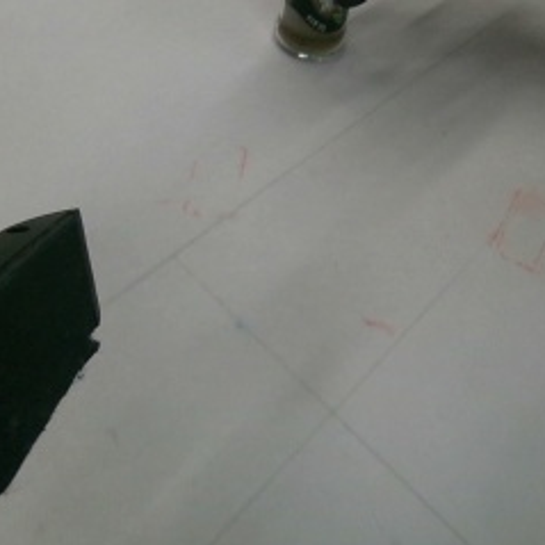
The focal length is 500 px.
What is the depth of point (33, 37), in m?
0.258
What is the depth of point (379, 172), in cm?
24.7
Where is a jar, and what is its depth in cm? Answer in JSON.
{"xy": [308, 26], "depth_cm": 26.2}
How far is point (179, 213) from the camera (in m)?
0.220
